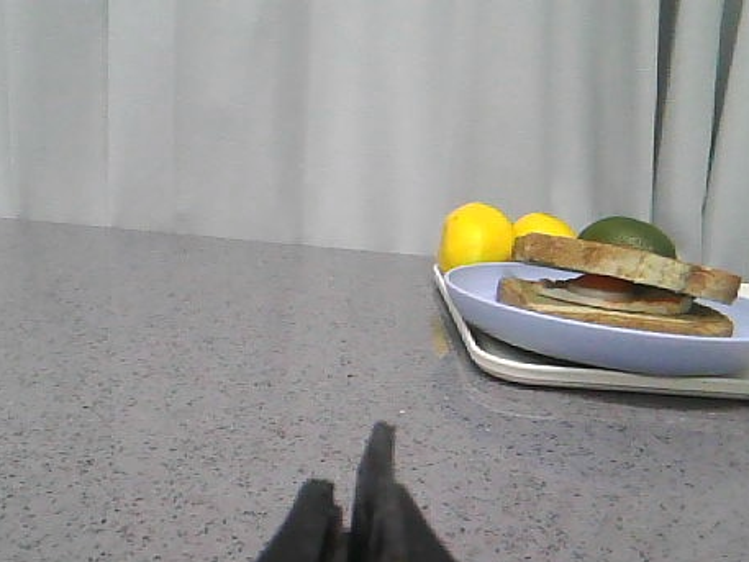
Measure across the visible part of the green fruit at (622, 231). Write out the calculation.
Actual size ≈ 6.8 cm
Opposite edges: (589, 225), (673, 242)
Size in pixels = √((673 − 589)² + (242 − 225)²) = 86 px
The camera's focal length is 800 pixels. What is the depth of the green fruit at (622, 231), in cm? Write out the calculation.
Distance = focal length × actual size / size in pixels = 800 × 6.8 / 86 = 63.3 cm
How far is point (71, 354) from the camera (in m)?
0.46
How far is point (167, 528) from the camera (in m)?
0.30
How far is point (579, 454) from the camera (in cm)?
38.9
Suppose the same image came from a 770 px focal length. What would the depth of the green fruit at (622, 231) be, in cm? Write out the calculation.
Distance = focal length × actual size / size in pixels = 770 × 6.8 / 86 = 60.9 cm
